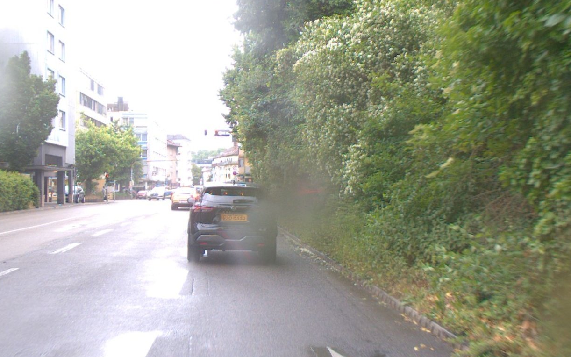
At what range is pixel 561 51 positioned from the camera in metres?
5.70

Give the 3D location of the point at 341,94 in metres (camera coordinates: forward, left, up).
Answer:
(15.86, -1.17, 1.68)

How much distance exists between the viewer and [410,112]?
13295mm

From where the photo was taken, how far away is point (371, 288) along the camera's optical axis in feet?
38.0

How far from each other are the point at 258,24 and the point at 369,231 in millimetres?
11254

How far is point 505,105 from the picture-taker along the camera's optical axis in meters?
7.01

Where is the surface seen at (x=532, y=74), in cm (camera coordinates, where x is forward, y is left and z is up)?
(639, -206, 83)

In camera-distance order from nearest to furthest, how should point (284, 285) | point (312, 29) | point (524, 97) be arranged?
point (524, 97) < point (284, 285) < point (312, 29)

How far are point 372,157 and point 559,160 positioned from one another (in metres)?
7.73

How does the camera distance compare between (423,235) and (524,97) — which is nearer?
(524,97)

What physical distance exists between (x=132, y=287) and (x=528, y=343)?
7026mm

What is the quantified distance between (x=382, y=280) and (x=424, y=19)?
18.1ft

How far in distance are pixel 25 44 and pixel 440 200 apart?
50.7m

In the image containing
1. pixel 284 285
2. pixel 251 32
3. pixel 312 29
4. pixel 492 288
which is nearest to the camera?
pixel 492 288

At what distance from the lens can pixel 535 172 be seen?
272 inches

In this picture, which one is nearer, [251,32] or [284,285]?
[284,285]

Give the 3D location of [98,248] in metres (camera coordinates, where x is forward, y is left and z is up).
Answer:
(18.27, 4.57, -1.63)

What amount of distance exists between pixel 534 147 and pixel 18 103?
158 feet

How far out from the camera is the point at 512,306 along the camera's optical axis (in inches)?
275

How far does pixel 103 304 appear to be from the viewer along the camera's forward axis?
9669 millimetres

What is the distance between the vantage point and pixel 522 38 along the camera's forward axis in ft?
19.2

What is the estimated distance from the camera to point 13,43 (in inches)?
2206
